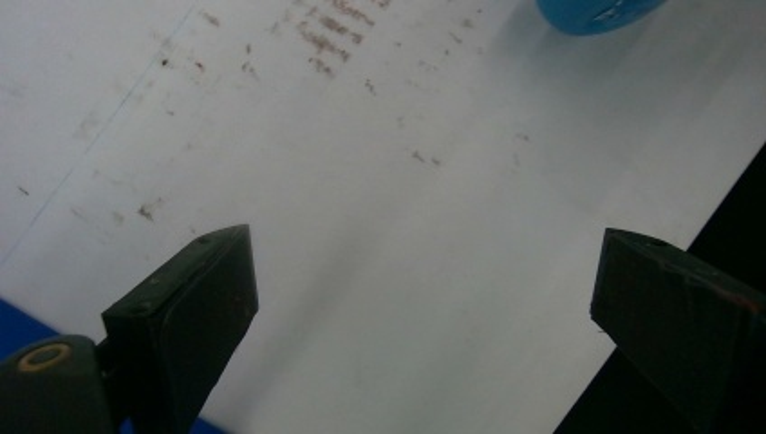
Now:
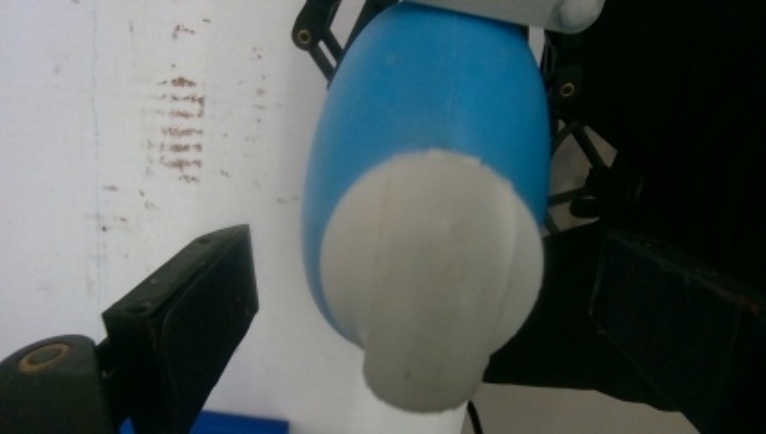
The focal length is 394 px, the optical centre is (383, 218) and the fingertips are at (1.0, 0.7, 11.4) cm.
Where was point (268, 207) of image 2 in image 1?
[397, 156]
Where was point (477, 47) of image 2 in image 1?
out of view
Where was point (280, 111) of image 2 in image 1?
[477, 57]
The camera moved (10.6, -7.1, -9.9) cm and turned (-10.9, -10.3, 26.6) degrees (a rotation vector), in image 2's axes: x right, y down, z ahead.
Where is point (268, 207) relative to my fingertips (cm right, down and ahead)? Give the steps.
In image 1: (397, 156)
Lens distortion: small
Corrected for the turn = (397, 156) rotated by (10.9, 10.3, -26.6) degrees = (420, 60)
Shift in x = 420 − 268 = 152 px
Pixels from centre = 420 − 383 = 37 px
Depth = (focal length × move right − pixels from centre × move ahead) / shift = (394 × 10.6 − 37 × (-9.9)) / 152 = (4176.4 − (-366.3)) / 152 = 4542.7 / 152 = 29.9 cm
Right of the camera = (x − centre x) × depth / focal length = (268 − 383) × 29.9 / 394 = -8.7 cm
Down from the camera = (y − centre y) × depth / focal length = (207 − 218) × 29.9 / 394 = -0.8 cm
Offset = (right, down, depth) − fingertips = (-8.7, -0.8, 29.9) − (1.0, 0.7, 11.4) = (-9.7, -1.5, 18.5) cm
Is that point where the fingertips would close? no
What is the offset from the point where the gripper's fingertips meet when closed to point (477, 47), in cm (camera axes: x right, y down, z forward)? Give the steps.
In image 1: out of view, so can't triangulate
Estimated depth ≈ 10.1 cm
Right of the camera = (x − centre x) × depth / focal length = (477 − 383) × 10.1 / 394 = 2.4 cm
Down from the camera = (y − centre y) × depth / focal length = (47 − 218) × 10.1 / 394 = -4.4 cm
Offset = (right, down, depth) − fingertips = (2.4, -4.4, 10.1) − (1.0, 0.7, 11.4) = (1.4, -5.1, -1.3) cm
Is that point where the fingertips would close? no
